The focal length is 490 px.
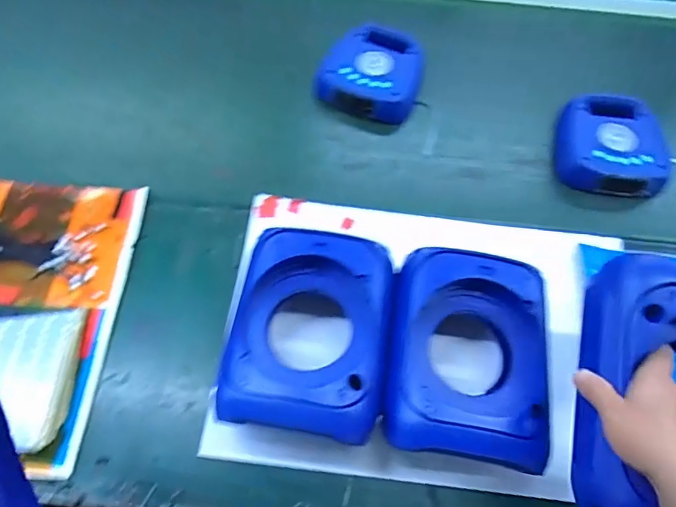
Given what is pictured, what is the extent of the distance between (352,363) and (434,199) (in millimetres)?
353

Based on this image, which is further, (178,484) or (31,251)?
(31,251)

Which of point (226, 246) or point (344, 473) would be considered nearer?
point (344, 473)

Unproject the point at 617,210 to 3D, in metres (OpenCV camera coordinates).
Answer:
(0.417, -0.063, 0.732)

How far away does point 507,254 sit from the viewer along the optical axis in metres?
0.691

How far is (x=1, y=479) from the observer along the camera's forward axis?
319 mm

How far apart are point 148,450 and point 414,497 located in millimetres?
295

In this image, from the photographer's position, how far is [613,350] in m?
0.429

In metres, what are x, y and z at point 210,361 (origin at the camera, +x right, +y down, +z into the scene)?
(-0.151, 0.128, 0.586)

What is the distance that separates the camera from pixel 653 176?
69.9 centimetres

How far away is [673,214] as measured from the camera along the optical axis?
2.303 feet

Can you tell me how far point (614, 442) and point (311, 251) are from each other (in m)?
0.333

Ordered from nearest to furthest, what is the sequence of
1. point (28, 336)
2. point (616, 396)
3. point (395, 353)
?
point (616, 396) → point (395, 353) → point (28, 336)

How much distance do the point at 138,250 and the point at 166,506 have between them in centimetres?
30.8

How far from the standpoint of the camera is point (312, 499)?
53.1 cm

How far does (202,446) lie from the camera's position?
1.782ft

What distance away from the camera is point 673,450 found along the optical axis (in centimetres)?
35.6

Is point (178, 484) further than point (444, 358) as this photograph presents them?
No

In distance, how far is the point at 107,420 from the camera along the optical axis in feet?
1.827

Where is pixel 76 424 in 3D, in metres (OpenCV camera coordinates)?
(-0.292, 0.191, 0.549)

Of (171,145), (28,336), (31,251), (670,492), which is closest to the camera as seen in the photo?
(670,492)

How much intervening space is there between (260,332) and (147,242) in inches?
8.94

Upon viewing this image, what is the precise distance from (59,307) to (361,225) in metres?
0.402
